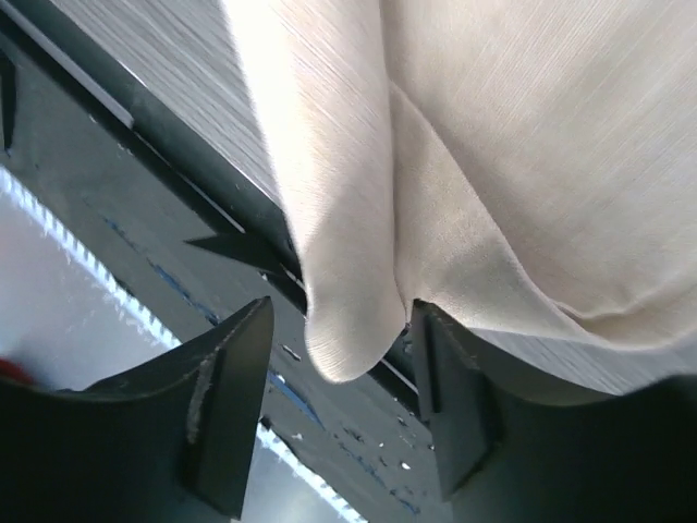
Along the camera's viewing axis, the spot at pixel x=423, y=100 is 141 millimetres out.
The camera sees the spot at pixel x=137, y=165 at a depth of 232 millimetres.
The spot at pixel x=160, y=257 sits 256 millimetres from the camera.
Measured point to point, the spot at pixel x=630, y=109 and the spot at pixel x=137, y=165 are 225 millimetres apart.
The scene depth at the spot at pixel x=74, y=234 is 294 millimetres.
Seen from the camera, the spot at pixel x=235, y=501 lies at a depth of 107 millimetres.
The direct distance between the spot at pixel x=74, y=234 and the spot at pixel x=235, y=501 works out to 260 millimetres.
The spot at pixel x=669, y=173 and the spot at pixel x=423, y=100 are 74 millimetres apart.
